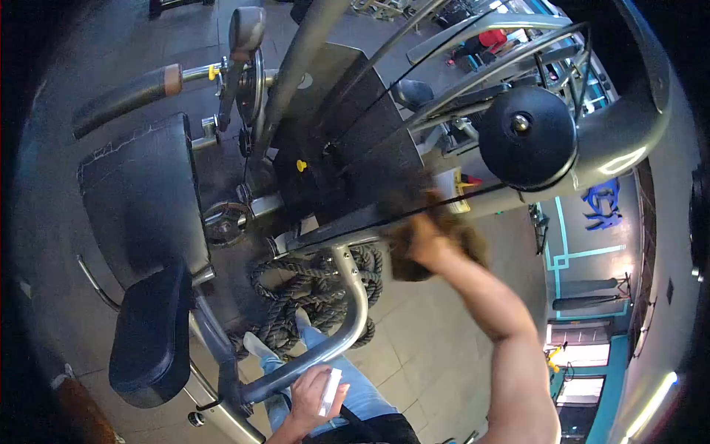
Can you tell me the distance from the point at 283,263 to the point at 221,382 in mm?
712

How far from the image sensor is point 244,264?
111.1 cm

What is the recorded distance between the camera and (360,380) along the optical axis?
0.577m

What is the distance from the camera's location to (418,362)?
161.0 cm

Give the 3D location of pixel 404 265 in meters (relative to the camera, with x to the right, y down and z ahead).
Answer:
(0.089, 0.085, 0.436)

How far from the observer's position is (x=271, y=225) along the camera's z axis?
45.43 inches

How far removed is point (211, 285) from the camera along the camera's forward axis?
994mm

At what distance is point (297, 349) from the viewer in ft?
3.513

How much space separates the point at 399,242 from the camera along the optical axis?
369 mm

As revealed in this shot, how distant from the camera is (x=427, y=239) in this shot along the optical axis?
0.342 metres

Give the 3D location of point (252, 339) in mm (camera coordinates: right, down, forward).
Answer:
(-559, 623, 990)

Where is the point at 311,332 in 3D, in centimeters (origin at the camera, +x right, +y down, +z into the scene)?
(-22.8, 53.3, 99.0)

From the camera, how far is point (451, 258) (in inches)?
12.96
